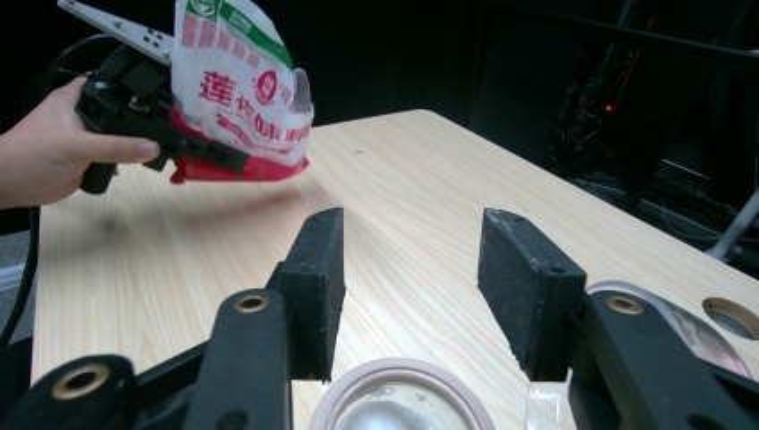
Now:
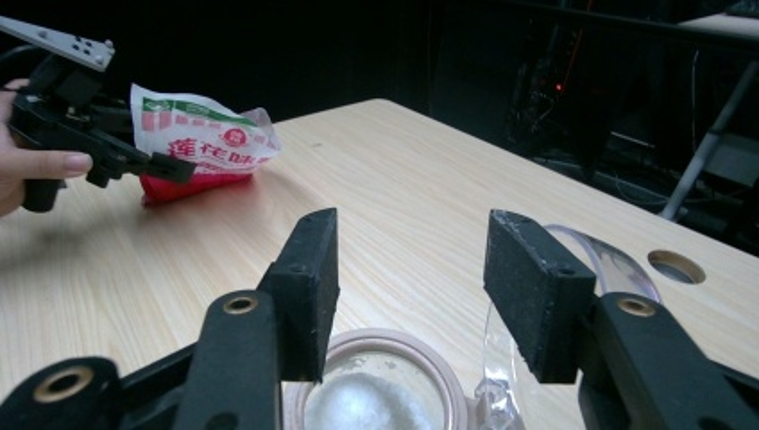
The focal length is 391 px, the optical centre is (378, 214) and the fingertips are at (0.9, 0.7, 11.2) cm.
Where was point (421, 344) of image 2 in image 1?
[455, 381]
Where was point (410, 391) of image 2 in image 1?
[439, 426]
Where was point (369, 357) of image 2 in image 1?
[400, 387]
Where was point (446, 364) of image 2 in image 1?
[476, 399]
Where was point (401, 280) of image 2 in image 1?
[434, 301]
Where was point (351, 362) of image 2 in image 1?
[381, 391]
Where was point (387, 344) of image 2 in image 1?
[419, 377]
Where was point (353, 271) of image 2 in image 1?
[386, 287]
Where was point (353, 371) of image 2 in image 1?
[381, 399]
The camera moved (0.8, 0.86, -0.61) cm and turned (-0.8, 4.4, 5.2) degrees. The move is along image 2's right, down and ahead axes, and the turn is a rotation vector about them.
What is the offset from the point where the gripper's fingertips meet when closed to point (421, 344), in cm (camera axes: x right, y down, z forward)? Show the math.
Match in image 1: (455, 381)
Lens distortion: small
With the camera's turn undone = (455, 381) rotated by (0.8, -4.4, -5.2) degrees = (438, 366)
Shift in y = 366 - 344 = 22 px
Pixels from centre = 366 - 214 = 152 px
Depth = (focal length * move down - pixels from centre * move ahead) / shift = (391 * 0.86 - 152 * (-0.61)) / 22 = (336.26 - (-92.72)) / 22 = 428.98 / 22 = 19.5 cm
Right of the camera = (x - centre x) * depth / focal length = (421 - 378) * 19.5 / 391 = 2.1 cm
Down from the camera = (y - centre y) * depth / focal length = (344 - 214) * 19.5 / 391 = 6.5 cm
Offset = (right, down, depth) - fingertips = (2.1, 6.5, 19.5) - (0.9, 0.7, 11.2) = (1.2, 5.8, 8.3) cm
Would closing now pinch that exact spot? no
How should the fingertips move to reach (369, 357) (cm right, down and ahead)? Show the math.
Match in image 1: (400, 387)
Lens distortion: small
With the camera's turn undone = (400, 387) rotated by (0.8, -4.4, -5.2) degrees = (385, 379)
Shift in y = 379 - 357 = 22 px
Pixels from centre = 379 - 214 = 165 px
Depth = (focal length * move down - pixels from centre * move ahead) / shift = (391 * 0.86 - 165 * (-0.61)) / 22 = (336.26 - (-100.65)) / 22 = 436.91 / 22 = 19.9 cm
Right of the camera = (x - centre x) * depth / focal length = (369 - 378) * 19.9 / 391 = -0.5 cm
Down from the camera = (y - centre y) * depth / focal length = (357 - 214) * 19.9 / 391 = 7.3 cm
Offset = (right, down, depth) - fingertips = (-0.5, 7.3, 19.9) - (0.9, 0.7, 11.2) = (-1.4, 6.6, 8.7) cm
Would closing now pinch that exact spot? no
